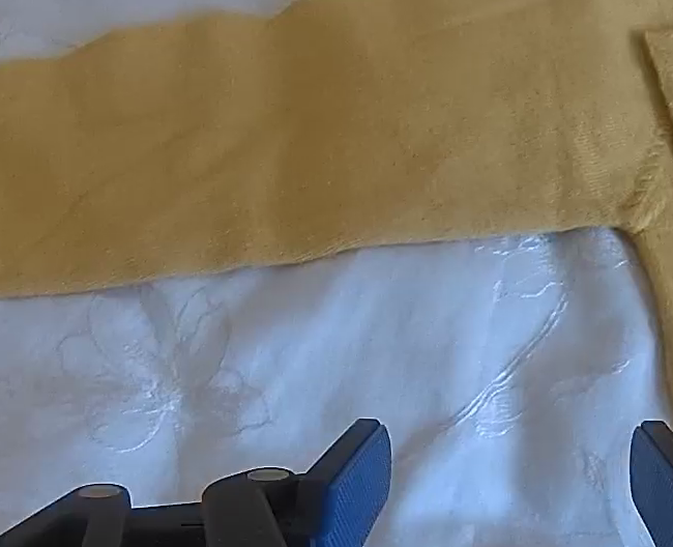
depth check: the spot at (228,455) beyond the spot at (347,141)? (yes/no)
no
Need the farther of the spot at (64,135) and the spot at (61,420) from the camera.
the spot at (64,135)
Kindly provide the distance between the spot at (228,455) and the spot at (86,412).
5.2 centimetres
